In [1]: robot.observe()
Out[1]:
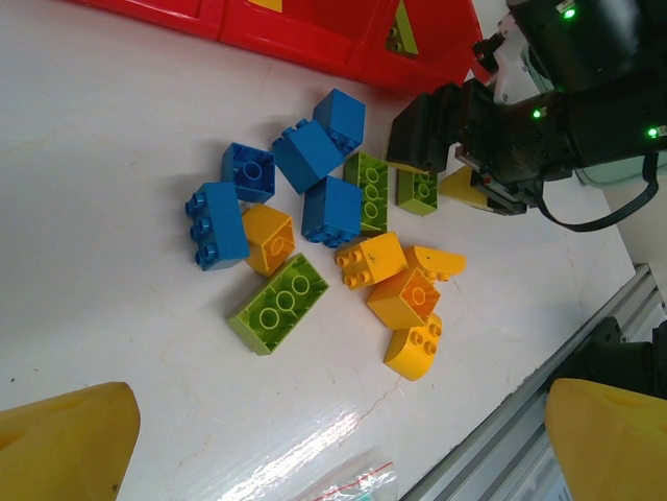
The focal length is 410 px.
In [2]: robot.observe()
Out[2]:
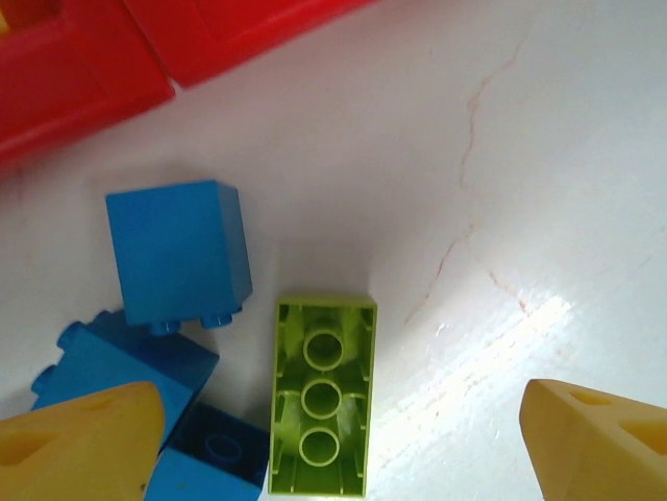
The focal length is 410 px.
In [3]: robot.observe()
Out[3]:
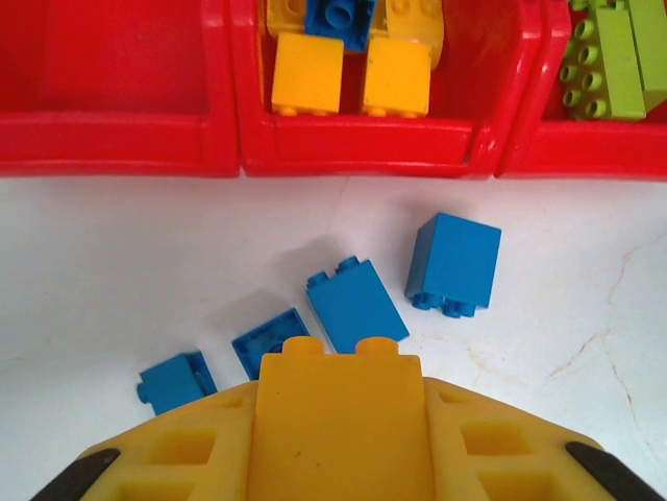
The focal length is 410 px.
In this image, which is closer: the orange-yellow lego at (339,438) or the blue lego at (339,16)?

The orange-yellow lego

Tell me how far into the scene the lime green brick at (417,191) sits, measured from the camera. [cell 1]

14 in

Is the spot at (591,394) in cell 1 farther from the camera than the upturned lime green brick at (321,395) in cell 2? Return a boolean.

False

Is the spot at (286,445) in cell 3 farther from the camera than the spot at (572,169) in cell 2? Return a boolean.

False

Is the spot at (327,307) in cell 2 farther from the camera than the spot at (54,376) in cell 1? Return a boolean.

False

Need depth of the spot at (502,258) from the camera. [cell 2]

6 in

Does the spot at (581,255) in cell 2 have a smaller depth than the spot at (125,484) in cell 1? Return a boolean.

True

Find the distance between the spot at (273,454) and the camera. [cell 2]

5 in

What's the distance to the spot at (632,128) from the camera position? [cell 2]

6 in

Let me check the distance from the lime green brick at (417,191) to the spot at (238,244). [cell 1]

7 in

